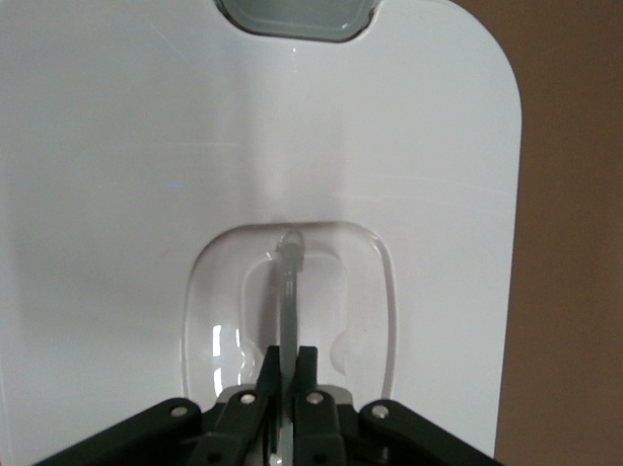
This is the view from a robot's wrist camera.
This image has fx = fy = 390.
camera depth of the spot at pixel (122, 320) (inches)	6.9
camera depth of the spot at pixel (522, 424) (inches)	16.8
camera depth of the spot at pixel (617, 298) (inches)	17.0
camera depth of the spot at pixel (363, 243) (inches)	7.8
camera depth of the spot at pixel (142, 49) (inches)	6.7
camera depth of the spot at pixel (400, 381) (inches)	8.3
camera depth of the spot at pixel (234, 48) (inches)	6.8
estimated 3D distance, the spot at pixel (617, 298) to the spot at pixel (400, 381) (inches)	14.5
